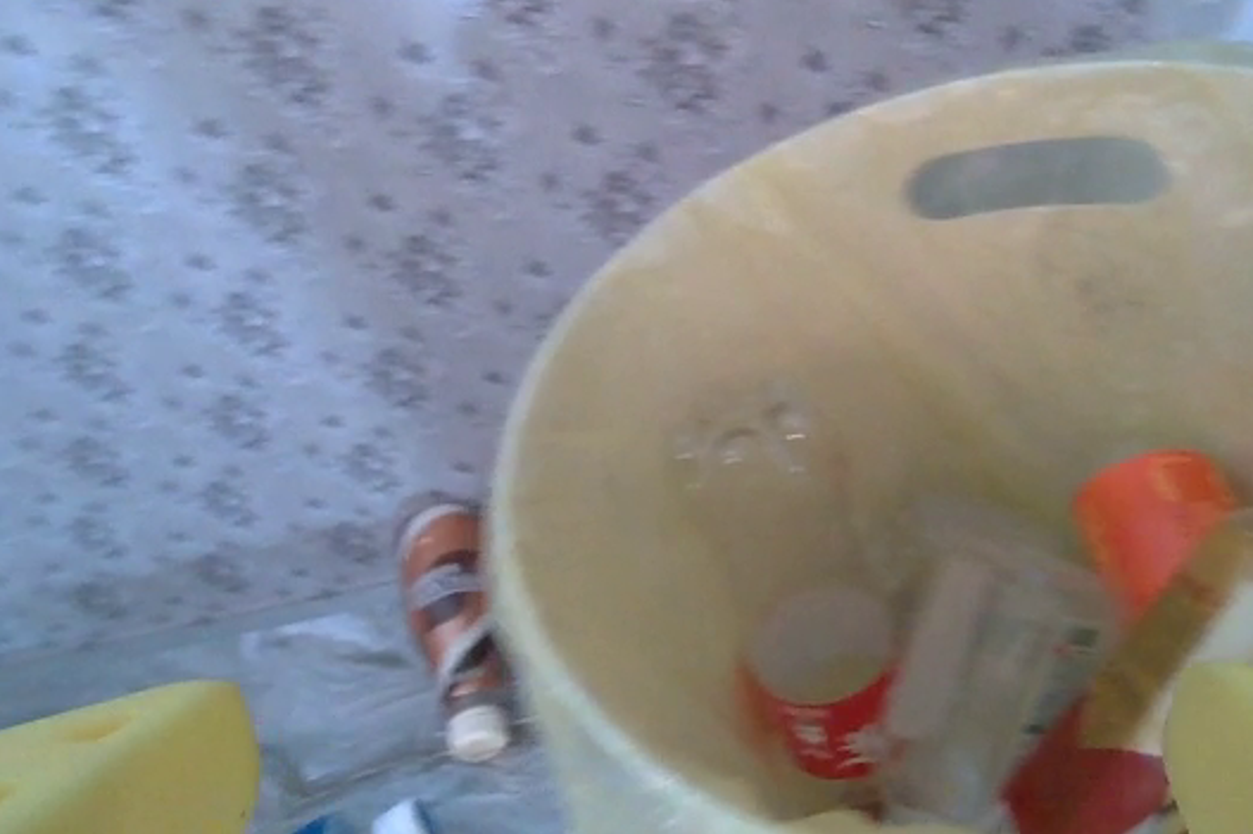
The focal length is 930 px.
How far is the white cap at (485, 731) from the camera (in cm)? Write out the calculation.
Physical span ≈ 3.4 cm
Endpoints: (448, 741), (508, 726)
Span in the image = sqrt((508 - 448)^2 + (741 - 726)^2) = 62 px
Depth = focal length * physical span / span in the image = 930 * 3.4 / 62 = 51.0 cm
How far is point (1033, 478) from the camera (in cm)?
40.1
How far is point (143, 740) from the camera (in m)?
0.075
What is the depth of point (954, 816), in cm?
35.4
